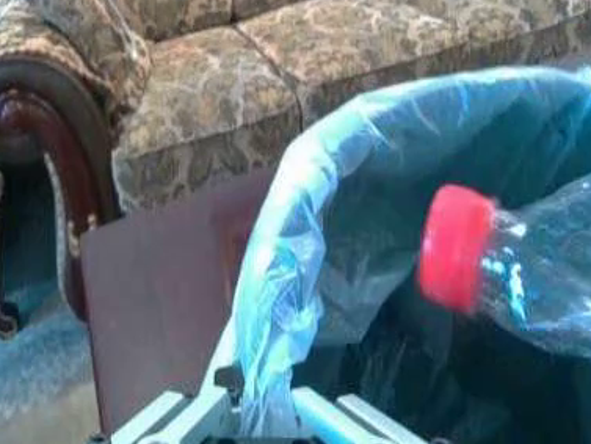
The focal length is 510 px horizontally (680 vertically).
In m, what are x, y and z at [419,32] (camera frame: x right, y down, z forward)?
(0.357, -0.423, 1.563)

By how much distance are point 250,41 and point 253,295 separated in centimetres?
157.6

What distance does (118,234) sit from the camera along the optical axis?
2.939 feet

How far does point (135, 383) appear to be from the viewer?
26.23 inches

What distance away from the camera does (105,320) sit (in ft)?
2.482

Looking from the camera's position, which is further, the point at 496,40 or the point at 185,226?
the point at 496,40

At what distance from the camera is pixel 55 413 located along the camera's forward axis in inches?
50.31

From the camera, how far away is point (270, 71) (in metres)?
1.501

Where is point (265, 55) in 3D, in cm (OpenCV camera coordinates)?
(-10.0, -39.5, 160.7)

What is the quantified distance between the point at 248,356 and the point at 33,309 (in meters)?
1.546

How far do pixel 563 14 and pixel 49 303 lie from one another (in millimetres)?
1740

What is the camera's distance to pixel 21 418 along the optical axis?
1.271 metres

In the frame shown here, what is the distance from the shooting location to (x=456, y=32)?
1.586 m

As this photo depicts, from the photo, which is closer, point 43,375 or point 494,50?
point 43,375

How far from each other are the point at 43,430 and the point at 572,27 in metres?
1.794

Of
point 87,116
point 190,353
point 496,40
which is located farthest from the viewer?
point 496,40

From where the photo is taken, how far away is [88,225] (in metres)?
1.304

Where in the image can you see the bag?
(259, 378)
